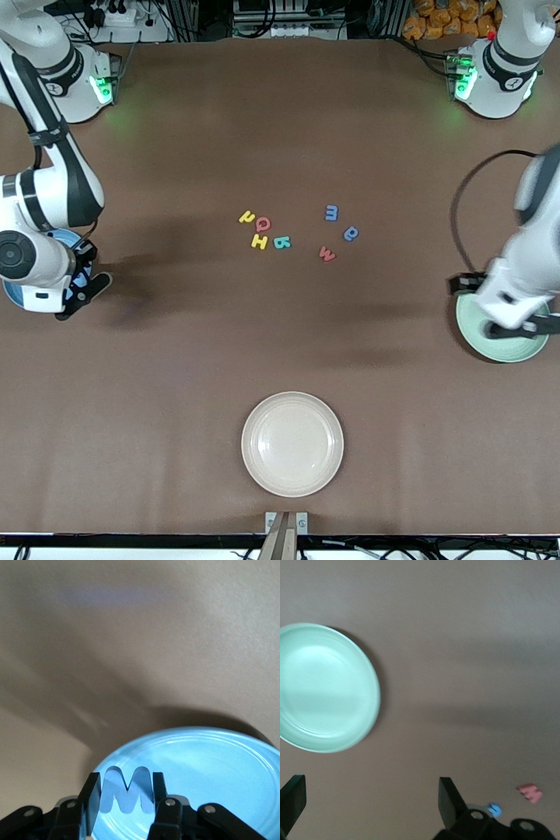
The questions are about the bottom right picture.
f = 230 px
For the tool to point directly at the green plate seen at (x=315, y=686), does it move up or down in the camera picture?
up
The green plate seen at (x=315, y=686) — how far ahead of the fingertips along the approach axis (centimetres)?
20.0 cm
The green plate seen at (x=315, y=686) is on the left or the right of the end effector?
left
